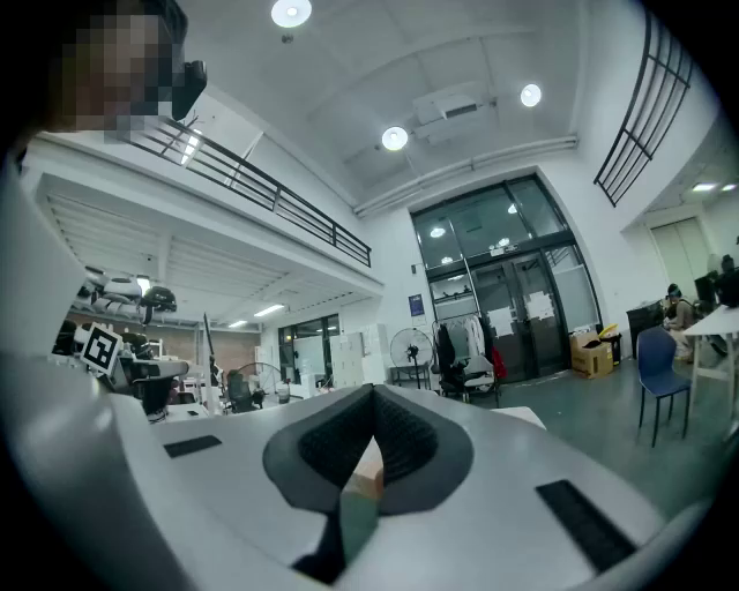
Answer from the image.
How much further from the lens than pixel (344, 269) is pixel (343, 242) (cm)? No need to be exact. Spell it out.
Answer: sixty-five centimetres
How much further from the lens than pixel (534, 333) is pixel (502, 259) (cm)? No need to be exact. Spell it out.
Answer: fifty-two centimetres
How much further from the lens than pixel (286, 251) is pixel (506, 162) (cm)? No need to be exact. Spell it out.
Answer: one hundred thirteen centimetres
